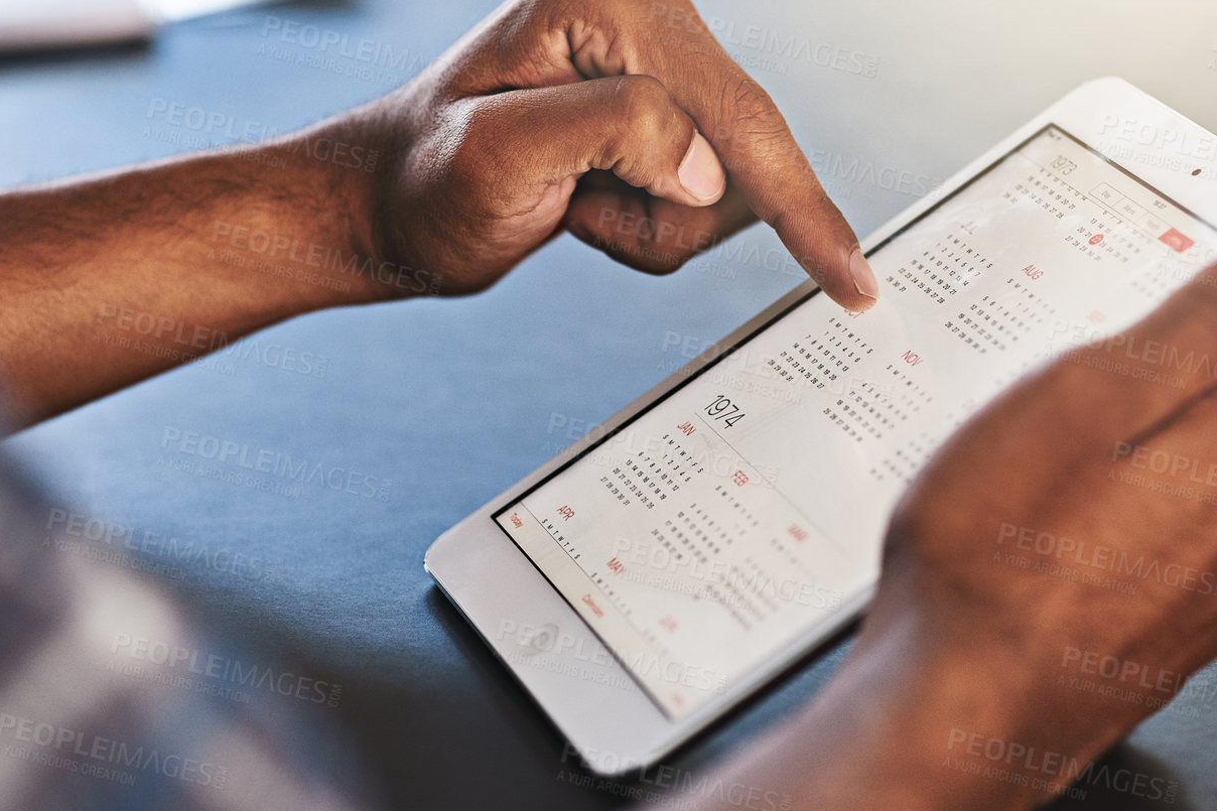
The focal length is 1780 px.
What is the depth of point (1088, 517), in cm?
35.0
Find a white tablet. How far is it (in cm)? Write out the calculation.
Location: (837, 421)
Edge pixels: (517, 672), (1207, 135)
Span in the image = sqrt((1207 - 517)^2 + (672 - 135)^2) = 874 px
Physical span ≈ 19.4 cm
Distance from the camera = focal length * physical span / span in the image = 1780 * 19.4 / 874 = 39.5 cm
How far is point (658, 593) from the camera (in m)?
0.38
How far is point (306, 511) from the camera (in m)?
0.43
